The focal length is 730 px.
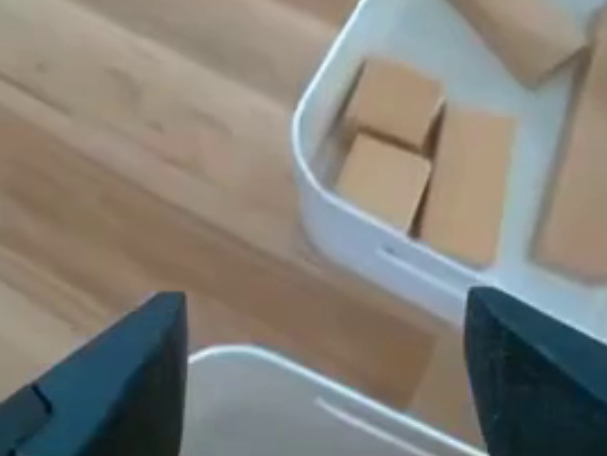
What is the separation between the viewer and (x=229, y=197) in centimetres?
29.5

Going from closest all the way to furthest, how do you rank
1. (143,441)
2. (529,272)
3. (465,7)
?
(143,441), (529,272), (465,7)

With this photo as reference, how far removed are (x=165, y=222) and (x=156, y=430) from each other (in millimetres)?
209

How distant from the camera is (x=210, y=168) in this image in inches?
11.73

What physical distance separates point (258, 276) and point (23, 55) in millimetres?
138

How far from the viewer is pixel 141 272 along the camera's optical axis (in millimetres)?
283

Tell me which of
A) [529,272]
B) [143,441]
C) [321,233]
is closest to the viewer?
[143,441]

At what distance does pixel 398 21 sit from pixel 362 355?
0.477 ft

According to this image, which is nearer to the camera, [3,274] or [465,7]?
[3,274]

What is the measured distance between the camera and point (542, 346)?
8.7 centimetres

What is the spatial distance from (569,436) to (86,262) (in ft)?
0.759

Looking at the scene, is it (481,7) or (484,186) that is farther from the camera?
(481,7)

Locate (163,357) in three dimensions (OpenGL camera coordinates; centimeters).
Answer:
(-1.7, -1.5, -8.6)

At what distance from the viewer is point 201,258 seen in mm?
287

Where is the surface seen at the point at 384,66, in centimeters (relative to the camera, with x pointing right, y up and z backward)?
(3.0, 6.1, -27.9)

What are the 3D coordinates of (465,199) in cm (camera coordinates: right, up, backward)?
(6.1, 1.1, -28.3)

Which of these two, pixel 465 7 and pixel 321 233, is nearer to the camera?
pixel 321 233

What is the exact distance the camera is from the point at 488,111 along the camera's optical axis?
0.292 m

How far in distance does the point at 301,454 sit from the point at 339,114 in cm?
13.3

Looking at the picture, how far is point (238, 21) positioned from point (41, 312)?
0.485ft

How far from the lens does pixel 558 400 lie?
0.081 metres

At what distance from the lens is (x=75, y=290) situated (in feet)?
0.913

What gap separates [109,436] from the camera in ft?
0.223
